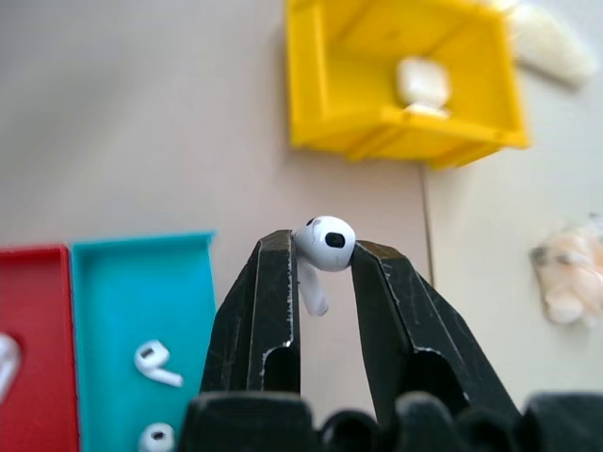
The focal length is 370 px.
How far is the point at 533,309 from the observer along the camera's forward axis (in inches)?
13.93

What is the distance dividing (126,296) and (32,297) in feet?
0.145

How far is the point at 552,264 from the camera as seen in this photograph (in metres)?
0.351

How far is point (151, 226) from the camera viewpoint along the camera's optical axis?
22.3 centimetres

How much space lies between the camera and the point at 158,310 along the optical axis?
0.212 m

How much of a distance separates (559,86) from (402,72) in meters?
0.263

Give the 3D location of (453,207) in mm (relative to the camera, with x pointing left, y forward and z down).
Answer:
(-143, 335, -15)

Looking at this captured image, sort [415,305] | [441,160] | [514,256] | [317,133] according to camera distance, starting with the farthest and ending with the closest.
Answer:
[514,256] > [441,160] > [317,133] > [415,305]

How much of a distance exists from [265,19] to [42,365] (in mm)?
276

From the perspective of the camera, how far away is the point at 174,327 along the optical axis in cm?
21.3

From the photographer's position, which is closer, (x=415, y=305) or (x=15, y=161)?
(x=415, y=305)

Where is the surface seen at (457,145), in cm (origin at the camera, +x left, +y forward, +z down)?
(-12.1, 27.7, -5.9)

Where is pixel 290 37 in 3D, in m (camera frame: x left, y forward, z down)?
(0.004, 0.259, -0.131)

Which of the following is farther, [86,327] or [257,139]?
[257,139]

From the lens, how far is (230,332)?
0.062 metres

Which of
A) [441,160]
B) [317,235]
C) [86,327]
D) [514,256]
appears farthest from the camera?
[514,256]

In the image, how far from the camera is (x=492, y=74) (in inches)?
12.13

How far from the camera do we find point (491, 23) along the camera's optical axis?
0.973 ft

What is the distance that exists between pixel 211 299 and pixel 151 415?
0.069 metres

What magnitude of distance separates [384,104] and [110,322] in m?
0.265

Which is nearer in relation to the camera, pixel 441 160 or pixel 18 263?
pixel 18 263

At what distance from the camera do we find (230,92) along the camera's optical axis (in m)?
0.267

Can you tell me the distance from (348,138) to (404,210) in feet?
0.310
